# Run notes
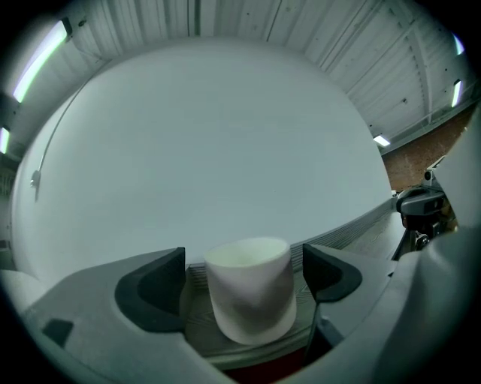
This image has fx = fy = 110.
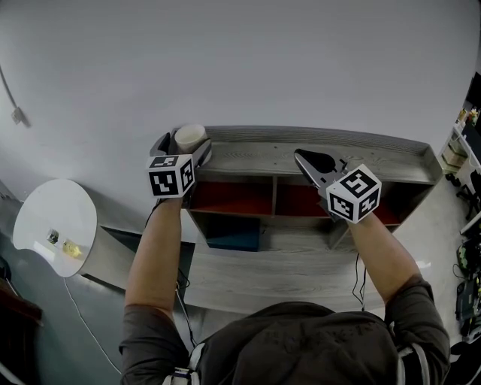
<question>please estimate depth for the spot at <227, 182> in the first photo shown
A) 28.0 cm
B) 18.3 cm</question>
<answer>A</answer>
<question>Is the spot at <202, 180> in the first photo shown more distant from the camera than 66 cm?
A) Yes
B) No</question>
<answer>B</answer>
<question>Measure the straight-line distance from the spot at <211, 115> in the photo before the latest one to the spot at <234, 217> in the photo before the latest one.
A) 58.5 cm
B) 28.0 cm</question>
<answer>B</answer>
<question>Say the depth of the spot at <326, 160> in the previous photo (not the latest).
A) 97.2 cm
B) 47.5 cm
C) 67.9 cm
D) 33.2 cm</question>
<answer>D</answer>
